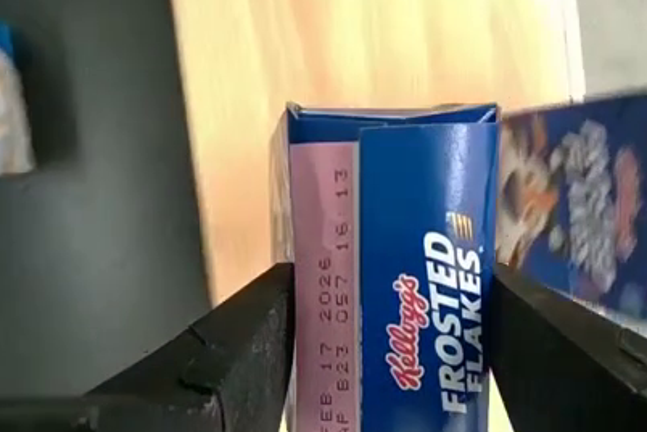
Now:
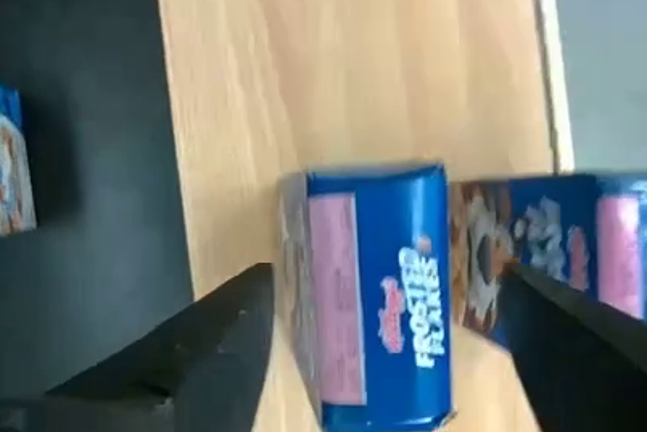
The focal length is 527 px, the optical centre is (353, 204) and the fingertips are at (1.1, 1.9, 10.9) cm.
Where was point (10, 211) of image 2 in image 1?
[5, 150]
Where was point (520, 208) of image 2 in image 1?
[557, 137]
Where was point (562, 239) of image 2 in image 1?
[609, 162]
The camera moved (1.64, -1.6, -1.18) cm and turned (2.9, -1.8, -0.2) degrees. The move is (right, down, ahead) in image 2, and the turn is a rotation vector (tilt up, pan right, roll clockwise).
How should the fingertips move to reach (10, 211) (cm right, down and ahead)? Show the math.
Same point in image 1: (5, 150)
Lens distortion: small
Without the rotation = (5, 150) rotated by (-2.9, 1.8, 0.2) degrees = (30, 176)
Shift in y = 176 - 211 = -35 px
Pixels from centre = 176 - 204 = -28 px
Depth = (focal length * move down - pixels from centre * move ahead) / shift = (527 * (-1.6) - (-28) * (-1.18)) / (-35) = (-843.2 - 33.04) / (-35) = -876.24 / (-35) = 25.0 cm
Right of the camera ≈ -16.5 cm
Down from the camera ≈ 0.3 cm
From the fingertips = (right, down, depth) - fingertips = (-16.5, 0.3, 25.0) - (1.1, 1.9, 10.9) = (-17.6, -1.6, 14.1) cm
If I closed now, would that point be between the fingertips? no
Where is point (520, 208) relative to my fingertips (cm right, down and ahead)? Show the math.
Same point in image 1: (557, 137)
Lens distortion: small
Without the rotation = (557, 137) rotated by (-2.9, 1.8, 0.2) degrees = (575, 164)
Shift in x = 575 - 520 = 55 px
Pixels from centre = 575 - 353 = 222 px
Depth = (focal length * move right - pixels from centre * move ahead) / shift = (527 * 1.64 - 222 * (-1.18)) / 55 = (864.28 - (-261.96)) / 55 = 1126.24 / 55 = 20.5 cm
Right of the camera = (x - centre x) * depth / focal length = (520 - 353) * 20.5 / 527 = 6.5 cm
Down from the camera = (y - centre y) * depth / focal length = (208 - 204) * 20.5 / 527 = 0.2 cm
From the fingertips = (right, down, depth) - fingertips = (6.5, 0.2, 20.5) - (1.1, 1.9, 10.9) = (5.4, -1.7, 9.6) cm
If I closed now, would that point be between the fingertips? no
